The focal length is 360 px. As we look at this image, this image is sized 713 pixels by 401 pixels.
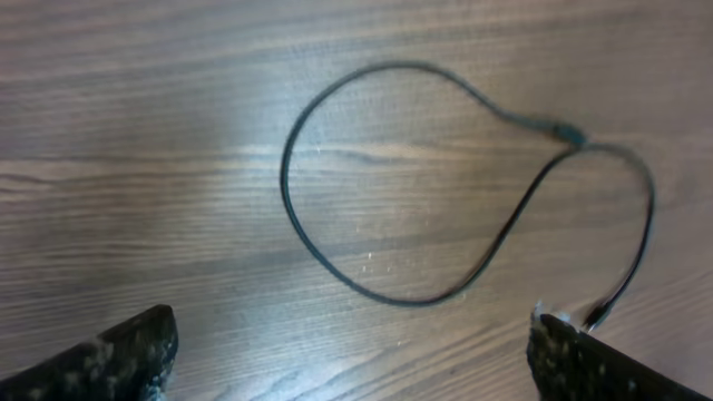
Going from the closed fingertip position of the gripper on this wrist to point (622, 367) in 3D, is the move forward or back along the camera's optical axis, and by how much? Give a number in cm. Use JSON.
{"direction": "back", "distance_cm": 3.0}

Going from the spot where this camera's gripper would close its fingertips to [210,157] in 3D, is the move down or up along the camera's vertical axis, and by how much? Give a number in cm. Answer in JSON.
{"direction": "up", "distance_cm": 6.2}

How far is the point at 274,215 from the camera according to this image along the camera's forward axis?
0.250 metres

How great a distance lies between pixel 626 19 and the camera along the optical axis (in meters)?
0.340

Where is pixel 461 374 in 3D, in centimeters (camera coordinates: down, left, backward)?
(15.5, -9.3, -32.1)

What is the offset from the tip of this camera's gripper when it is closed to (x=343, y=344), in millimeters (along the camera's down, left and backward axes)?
(77, 10, -184)

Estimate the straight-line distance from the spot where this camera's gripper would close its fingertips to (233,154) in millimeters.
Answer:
175

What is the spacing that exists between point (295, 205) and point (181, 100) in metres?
0.098

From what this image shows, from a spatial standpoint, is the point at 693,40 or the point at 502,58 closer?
the point at 502,58

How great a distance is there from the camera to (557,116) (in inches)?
12.78

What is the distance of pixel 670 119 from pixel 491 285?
0.269m

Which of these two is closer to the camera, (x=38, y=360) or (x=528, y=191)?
(x=38, y=360)

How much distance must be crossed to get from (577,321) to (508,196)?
0.530 feet

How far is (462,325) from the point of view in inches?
12.41

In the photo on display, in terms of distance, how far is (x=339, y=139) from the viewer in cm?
26.0

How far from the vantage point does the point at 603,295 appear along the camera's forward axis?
37.2 cm

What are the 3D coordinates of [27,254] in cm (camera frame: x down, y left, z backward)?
(3.1, 19.0, -20.6)

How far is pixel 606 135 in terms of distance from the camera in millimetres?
348

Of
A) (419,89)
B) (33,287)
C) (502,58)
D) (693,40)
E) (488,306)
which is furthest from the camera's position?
(693,40)

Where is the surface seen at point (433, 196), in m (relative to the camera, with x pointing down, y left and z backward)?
(-0.004, -0.061, -0.291)

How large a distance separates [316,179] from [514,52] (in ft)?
0.652

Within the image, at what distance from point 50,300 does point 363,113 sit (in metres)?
0.229

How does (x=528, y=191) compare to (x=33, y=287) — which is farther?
(x=528, y=191)

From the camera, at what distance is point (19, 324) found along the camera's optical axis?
0.686 feet

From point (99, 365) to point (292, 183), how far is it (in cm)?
19.0

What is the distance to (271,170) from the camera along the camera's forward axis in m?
0.247

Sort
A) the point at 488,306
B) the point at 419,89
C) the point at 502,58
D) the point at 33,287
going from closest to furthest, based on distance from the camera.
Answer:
the point at 33,287
the point at 419,89
the point at 502,58
the point at 488,306
